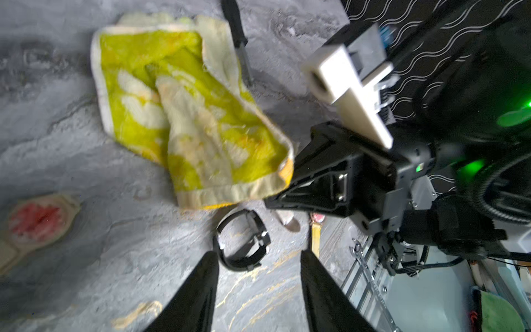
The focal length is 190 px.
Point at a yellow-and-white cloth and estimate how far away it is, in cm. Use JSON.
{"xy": [179, 109], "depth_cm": 18.4}
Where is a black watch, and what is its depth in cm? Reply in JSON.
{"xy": [244, 264], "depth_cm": 19.3}
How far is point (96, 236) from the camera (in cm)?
15.3
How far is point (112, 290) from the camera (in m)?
0.150
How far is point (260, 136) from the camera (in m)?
0.151
